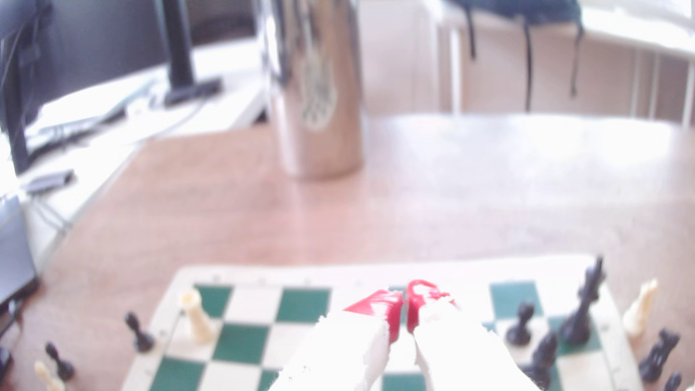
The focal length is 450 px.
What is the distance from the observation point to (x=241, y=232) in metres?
0.36

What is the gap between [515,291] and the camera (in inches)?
11.15

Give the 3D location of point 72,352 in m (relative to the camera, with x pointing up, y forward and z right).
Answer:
(-0.108, 0.237, -0.214)

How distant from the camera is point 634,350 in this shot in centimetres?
21.9

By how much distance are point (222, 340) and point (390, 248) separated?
14.3 cm

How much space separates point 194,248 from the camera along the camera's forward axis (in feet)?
1.13

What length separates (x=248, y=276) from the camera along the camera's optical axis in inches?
12.29

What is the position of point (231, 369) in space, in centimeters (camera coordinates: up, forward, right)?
(-9.7, 23.7, -7.9)

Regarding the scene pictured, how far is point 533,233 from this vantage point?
33.6 cm

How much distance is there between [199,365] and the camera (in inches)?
9.41

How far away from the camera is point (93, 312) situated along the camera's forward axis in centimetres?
27.6

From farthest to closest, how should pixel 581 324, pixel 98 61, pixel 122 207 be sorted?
pixel 98 61 → pixel 122 207 → pixel 581 324

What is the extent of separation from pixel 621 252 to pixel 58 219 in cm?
57.9

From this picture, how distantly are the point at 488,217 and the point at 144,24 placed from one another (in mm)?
635

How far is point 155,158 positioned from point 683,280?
58.4cm

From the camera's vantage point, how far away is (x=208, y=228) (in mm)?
368

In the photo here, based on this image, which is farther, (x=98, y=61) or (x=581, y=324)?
(x=98, y=61)

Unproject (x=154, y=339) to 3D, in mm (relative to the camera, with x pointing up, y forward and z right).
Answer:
(-90, 254, -140)

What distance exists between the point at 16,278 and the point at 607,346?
49.6cm

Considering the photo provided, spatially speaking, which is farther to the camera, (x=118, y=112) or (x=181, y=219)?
(x=118, y=112)

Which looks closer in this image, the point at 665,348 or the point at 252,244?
the point at 665,348

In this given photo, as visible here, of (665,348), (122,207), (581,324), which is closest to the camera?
(665,348)

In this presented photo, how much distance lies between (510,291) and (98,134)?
0.71 metres
